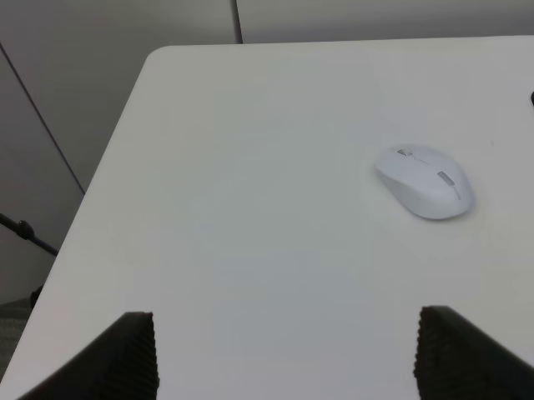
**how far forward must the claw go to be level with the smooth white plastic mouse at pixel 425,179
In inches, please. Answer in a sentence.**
The gripper's remaining advance to be level with the smooth white plastic mouse at pixel 425,179 is 12.6 in.

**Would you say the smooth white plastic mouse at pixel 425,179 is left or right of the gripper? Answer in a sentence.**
To reach the smooth white plastic mouse at pixel 425,179, the hand has to go right.

